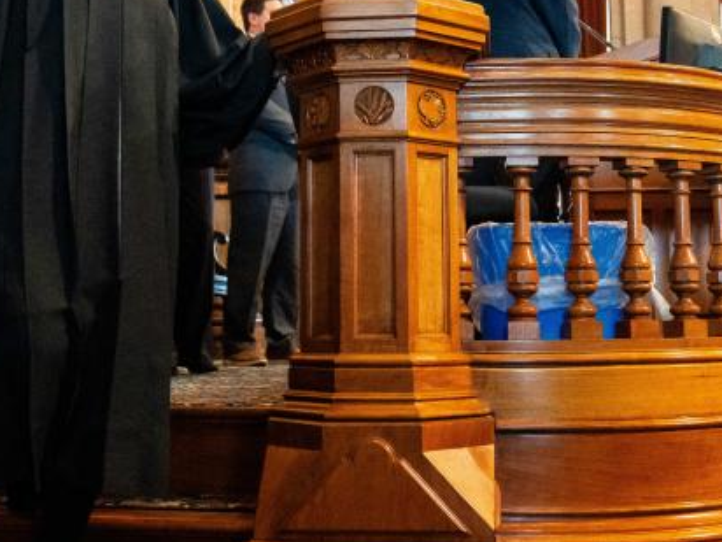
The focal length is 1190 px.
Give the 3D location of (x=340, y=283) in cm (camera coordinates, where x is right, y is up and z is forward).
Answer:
(-4, -2, 218)

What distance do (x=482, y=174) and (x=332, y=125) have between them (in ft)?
2.23

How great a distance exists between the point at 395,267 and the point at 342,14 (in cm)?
47

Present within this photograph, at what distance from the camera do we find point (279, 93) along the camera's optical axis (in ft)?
14.0

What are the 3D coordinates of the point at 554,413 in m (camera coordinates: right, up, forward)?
(0.38, -0.27, 2.34)

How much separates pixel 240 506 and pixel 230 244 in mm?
2003

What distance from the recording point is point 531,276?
2371mm

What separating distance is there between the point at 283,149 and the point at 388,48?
200 centimetres

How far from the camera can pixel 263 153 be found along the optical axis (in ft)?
13.5

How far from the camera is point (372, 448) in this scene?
2097 millimetres

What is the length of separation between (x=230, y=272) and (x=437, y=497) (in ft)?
7.59

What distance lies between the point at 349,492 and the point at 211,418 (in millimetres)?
480

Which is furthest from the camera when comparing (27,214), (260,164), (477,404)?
(260,164)

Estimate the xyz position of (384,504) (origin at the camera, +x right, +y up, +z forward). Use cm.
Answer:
(4, -40, 208)

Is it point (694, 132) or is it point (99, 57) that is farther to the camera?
point (694, 132)

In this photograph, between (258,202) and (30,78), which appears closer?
(30,78)

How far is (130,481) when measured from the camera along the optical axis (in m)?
1.96

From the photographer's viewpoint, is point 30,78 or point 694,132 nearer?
point 30,78

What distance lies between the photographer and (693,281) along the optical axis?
8.17 feet

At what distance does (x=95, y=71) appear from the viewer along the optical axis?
197cm

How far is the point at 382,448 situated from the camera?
2.09m

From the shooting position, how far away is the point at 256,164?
4109 mm

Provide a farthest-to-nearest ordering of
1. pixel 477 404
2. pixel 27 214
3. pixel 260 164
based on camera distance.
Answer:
1. pixel 260 164
2. pixel 477 404
3. pixel 27 214
